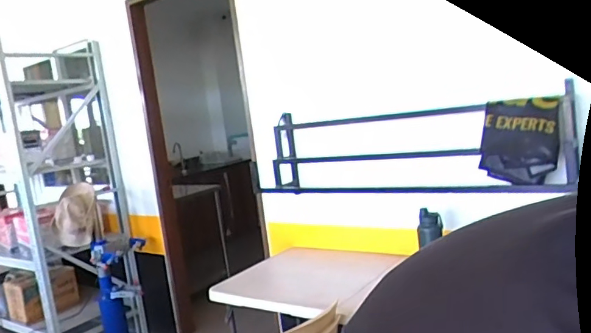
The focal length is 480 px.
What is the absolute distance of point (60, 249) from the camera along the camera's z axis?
265.3cm

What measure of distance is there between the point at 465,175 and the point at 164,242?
6.122 feet

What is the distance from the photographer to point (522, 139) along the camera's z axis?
1.530 m

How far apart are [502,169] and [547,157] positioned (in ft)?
0.512

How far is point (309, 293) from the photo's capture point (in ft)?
5.390

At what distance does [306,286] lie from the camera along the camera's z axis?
1.685 m

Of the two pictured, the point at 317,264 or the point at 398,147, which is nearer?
the point at 398,147

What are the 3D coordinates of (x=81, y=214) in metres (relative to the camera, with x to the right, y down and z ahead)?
(-1.104, 0.250, 2.469)

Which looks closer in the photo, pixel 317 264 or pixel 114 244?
pixel 317 264

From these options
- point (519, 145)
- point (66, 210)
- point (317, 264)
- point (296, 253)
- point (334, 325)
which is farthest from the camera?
point (66, 210)

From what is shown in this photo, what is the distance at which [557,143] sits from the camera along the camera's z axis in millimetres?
1476

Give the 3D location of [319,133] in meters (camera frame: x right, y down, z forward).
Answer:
(0.098, -0.132, 1.946)

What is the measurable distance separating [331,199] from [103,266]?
4.642 ft

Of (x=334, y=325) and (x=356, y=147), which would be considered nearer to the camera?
(x=334, y=325)

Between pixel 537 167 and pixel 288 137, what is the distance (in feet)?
3.226

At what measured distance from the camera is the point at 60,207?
2.557 m

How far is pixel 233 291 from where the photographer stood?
1.790m

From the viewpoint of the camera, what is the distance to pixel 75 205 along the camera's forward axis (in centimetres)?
244.7

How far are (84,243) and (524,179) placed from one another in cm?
217.2

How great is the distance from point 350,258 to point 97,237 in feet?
5.070

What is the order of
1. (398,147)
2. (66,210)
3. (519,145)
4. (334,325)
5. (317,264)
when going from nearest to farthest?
1. (334,325)
2. (519,145)
3. (398,147)
4. (317,264)
5. (66,210)

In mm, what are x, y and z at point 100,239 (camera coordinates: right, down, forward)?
(-1092, 412, 2687)

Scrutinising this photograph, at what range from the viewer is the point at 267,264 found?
1.991 metres
